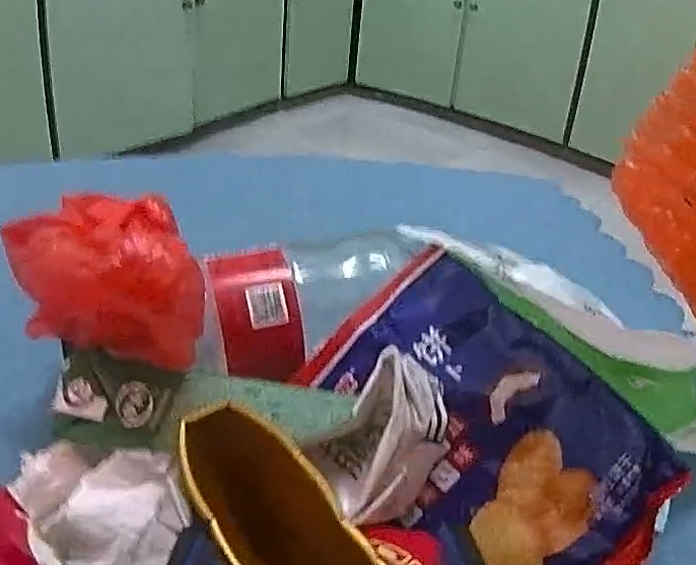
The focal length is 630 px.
**Question:** Tell me the distance from the viewpoint to point (x=54, y=146). Use feet.
**Answer:** 5.1 ft or so.

**Question:** Estimate the distance from the camera to point (x=581, y=52). Use feet.
**Answer:** It's 6.4 ft away.

**Question:** What is the depth value of point (x=449, y=12), in feet?
**Answer:** 7.1 ft, roughly.

**Question:** depth from camera for point (x=216, y=147)
Use feet.
**Answer:** 6.3 ft, roughly.

**Question:** From the camera, how far is point (x=274, y=493), in feet?
**Answer:** 0.5 ft or so.

**Question:** between point (x=174, y=254) and point (x=590, y=244) which is further from camera
**Answer:** The more distant is point (x=590, y=244).

**Question:** Measure point (x=274, y=493) to point (x=174, y=254), straight line. Use feet.
**Answer:** Around 0.3 ft, point to point.

